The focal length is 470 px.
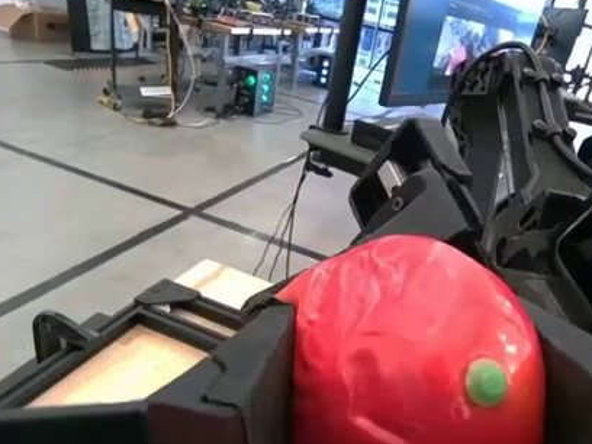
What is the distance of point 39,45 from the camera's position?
6.219 m

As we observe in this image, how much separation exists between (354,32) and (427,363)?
3.343 feet

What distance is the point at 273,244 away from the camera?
8.636ft

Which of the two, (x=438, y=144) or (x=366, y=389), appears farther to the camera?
(x=438, y=144)

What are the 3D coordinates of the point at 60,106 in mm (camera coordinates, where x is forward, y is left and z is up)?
(4297, 1976, 978)

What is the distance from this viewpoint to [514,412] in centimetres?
7.1

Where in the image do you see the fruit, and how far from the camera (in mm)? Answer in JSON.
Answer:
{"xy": [314, 359], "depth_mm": 83}

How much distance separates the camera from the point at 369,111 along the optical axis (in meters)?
1.051

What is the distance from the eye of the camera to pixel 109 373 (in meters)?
0.545

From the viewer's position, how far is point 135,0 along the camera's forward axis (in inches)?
173.26

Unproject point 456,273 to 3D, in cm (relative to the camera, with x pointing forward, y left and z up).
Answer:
(8.4, -3.0, -1.0)

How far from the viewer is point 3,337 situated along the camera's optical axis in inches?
70.66

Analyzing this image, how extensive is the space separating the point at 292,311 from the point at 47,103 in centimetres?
482.4

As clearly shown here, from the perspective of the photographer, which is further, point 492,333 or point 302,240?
point 302,240

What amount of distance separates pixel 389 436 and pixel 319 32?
5.974 meters

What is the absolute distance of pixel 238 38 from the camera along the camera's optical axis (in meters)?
4.947

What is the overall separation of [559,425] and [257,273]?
230.8cm

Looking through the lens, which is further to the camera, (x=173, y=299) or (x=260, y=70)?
(x=260, y=70)
